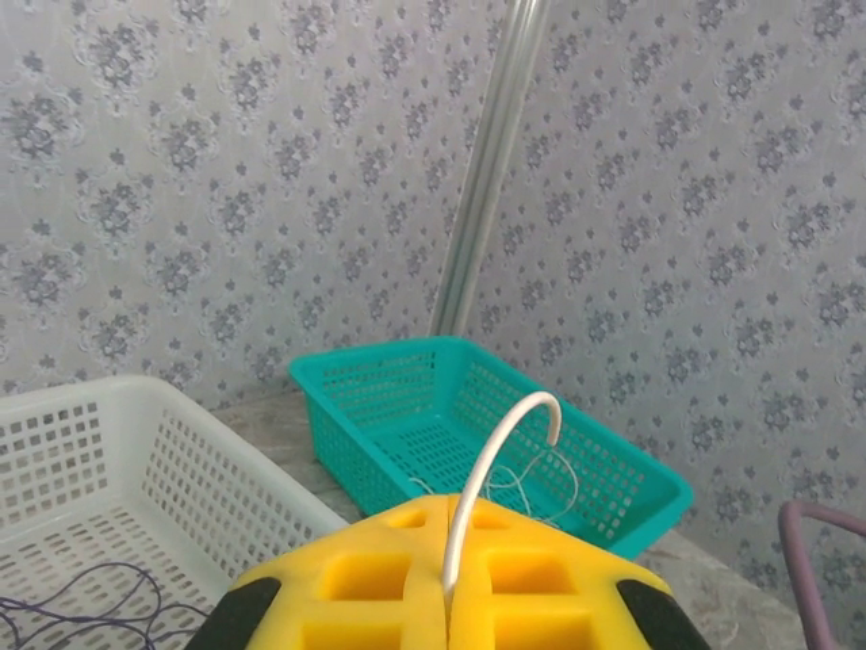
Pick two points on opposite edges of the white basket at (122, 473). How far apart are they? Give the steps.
True size ≈ 16.5 cm
Edge pixels: (172, 387), (172, 600)
Apparent size = 600 − 387 = 213 px
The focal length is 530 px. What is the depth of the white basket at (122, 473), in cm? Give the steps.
Depth = focal length × true size ÷ apparent size = 530 × 16.5 ÷ 213 = 41.1 cm
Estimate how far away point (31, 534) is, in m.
0.41
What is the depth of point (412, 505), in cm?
8.5
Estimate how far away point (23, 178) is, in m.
0.42
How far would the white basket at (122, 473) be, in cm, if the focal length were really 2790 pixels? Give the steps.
Depth = focal length × true size ÷ apparent size = 2790 × 16.5 ÷ 213 = 216.1 cm
